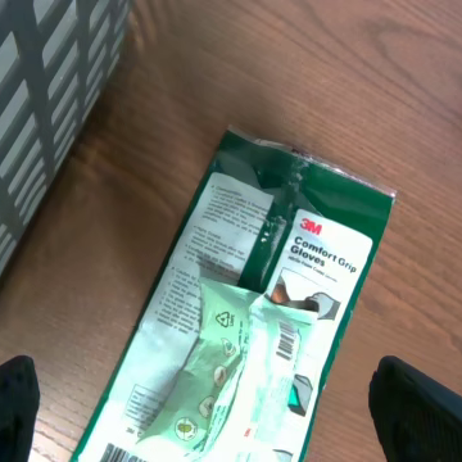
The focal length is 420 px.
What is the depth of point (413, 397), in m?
0.078
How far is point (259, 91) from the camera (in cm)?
34.8
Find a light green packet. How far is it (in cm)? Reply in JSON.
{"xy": [217, 422], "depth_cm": 23.1}
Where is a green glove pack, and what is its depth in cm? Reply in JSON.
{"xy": [259, 280], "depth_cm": 28.7}
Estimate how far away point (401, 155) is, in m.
0.362
